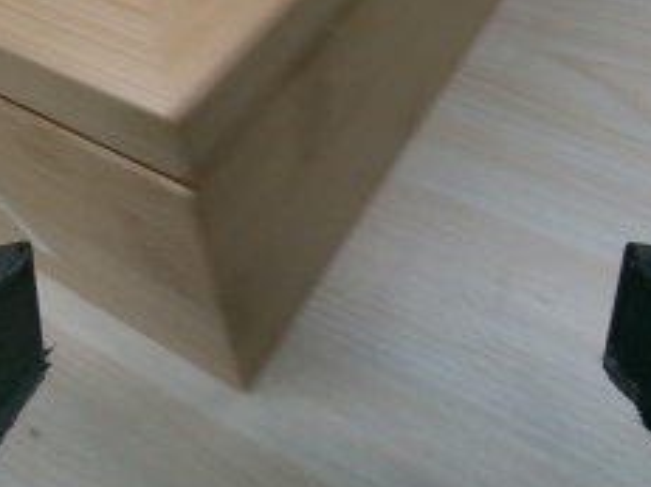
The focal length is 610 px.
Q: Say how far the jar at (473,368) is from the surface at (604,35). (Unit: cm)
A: I can't spot any jar.
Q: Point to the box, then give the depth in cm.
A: (139,97), 7.2 centimeters
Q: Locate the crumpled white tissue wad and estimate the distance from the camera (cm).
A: There isn't a crumpled white tissue wad in this view.
